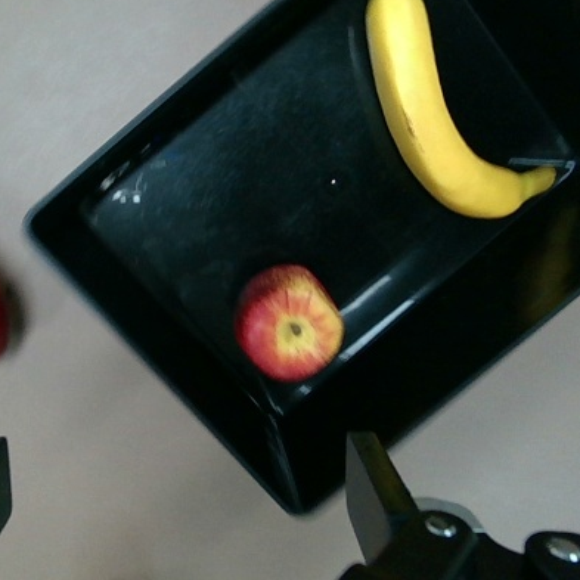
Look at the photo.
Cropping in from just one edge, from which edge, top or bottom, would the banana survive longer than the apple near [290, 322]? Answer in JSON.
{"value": "bottom"}

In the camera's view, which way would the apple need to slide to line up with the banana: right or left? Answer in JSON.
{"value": "right"}

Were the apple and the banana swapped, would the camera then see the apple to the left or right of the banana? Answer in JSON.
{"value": "right"}

